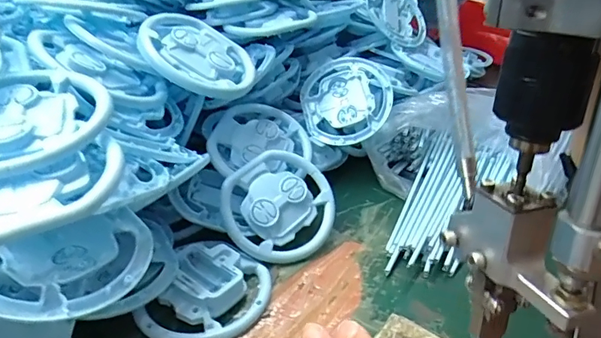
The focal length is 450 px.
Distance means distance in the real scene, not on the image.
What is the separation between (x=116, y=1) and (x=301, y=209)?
28.3cm

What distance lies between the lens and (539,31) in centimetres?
11.6

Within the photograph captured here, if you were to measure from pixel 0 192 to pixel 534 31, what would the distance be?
0.852ft

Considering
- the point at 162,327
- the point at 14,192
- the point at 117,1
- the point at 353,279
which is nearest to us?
the point at 14,192

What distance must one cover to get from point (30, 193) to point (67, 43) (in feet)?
0.55

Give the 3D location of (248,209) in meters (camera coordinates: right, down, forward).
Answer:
(-0.046, 0.036, 0.405)

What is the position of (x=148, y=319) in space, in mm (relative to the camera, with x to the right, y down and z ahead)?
(-110, 110, 341)

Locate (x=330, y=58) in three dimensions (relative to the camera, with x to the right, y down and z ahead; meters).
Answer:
(0.039, -0.140, 0.562)

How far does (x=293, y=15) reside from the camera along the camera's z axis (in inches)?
19.89

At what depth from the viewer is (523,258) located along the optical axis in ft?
0.49

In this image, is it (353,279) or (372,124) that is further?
(372,124)

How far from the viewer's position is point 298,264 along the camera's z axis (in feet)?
1.31

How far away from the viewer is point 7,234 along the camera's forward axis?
0.23 meters

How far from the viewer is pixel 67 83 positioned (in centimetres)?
31.3

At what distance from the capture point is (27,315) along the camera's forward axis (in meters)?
0.23

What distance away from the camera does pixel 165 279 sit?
1.127 feet

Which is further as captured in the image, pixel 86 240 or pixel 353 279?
pixel 353 279

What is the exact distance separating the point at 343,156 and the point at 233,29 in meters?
0.19

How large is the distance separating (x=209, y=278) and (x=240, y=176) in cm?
9.4

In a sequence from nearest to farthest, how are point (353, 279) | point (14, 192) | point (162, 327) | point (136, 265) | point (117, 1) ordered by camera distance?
1. point (14, 192)
2. point (136, 265)
3. point (162, 327)
4. point (353, 279)
5. point (117, 1)

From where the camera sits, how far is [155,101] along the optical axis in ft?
1.24

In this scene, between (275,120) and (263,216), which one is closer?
(263,216)

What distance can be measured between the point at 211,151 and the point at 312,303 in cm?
16.8
